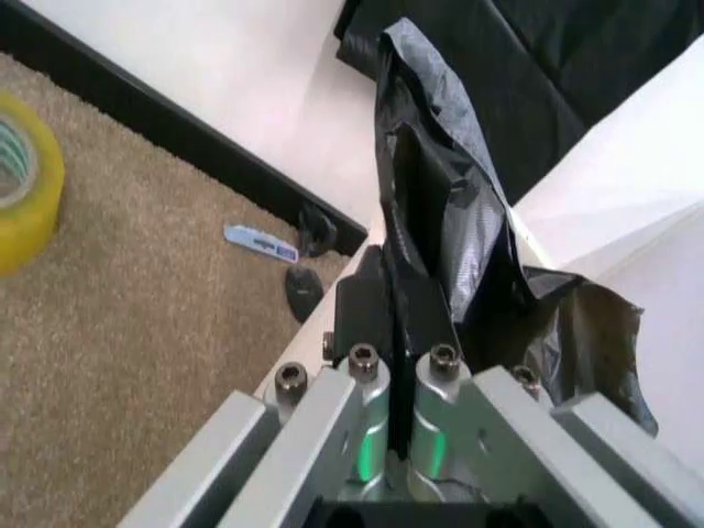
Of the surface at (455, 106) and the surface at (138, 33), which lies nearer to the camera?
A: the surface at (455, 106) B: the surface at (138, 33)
A
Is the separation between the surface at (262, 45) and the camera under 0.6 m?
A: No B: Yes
B
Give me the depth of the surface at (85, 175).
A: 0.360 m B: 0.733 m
A
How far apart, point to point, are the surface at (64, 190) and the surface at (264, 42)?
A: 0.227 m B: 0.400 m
A
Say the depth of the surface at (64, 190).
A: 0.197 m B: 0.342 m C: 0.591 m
B
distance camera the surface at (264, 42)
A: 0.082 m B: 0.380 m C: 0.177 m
B
